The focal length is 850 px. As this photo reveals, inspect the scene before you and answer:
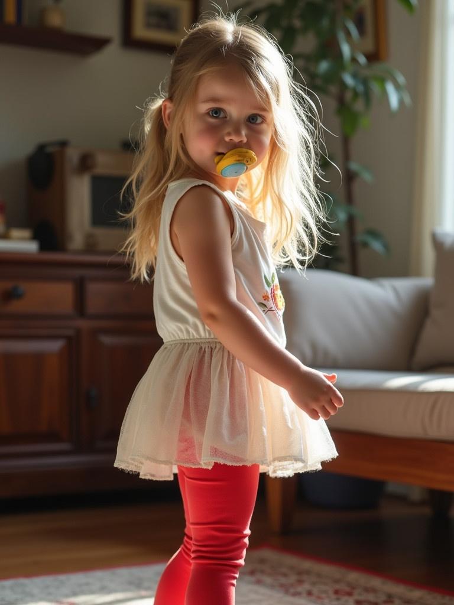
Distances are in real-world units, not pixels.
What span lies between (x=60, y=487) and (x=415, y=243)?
1413mm

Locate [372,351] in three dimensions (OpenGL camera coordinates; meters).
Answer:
(0.40, -0.14, -2.35)

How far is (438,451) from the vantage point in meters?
1.77

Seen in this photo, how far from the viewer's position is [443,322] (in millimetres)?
2334

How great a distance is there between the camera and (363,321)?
2.37 metres

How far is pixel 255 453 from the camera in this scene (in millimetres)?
1052

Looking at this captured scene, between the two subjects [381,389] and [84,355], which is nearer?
[381,389]

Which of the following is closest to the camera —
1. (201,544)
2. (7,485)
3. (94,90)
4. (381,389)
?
(201,544)

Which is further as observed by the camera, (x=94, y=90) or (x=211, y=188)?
(x=94, y=90)

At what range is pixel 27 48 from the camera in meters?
3.19

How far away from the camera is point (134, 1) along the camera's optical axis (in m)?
3.36

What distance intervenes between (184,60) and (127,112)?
2.31 m

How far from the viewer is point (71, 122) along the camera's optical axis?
10.8ft

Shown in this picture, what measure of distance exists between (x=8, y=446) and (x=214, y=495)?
5.28 ft

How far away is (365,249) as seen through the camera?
3227 mm

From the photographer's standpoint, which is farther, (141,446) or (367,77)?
(367,77)

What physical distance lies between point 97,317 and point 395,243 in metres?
1.14

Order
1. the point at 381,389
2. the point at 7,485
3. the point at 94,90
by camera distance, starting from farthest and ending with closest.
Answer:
the point at 94,90 → the point at 7,485 → the point at 381,389

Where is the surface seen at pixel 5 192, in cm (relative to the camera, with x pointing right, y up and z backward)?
(-82, 41, -316)

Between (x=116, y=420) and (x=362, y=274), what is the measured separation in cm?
113

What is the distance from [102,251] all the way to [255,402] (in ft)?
6.07

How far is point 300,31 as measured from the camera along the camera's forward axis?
2824 mm

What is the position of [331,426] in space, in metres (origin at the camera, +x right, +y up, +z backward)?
(0.25, -0.30, -2.05)
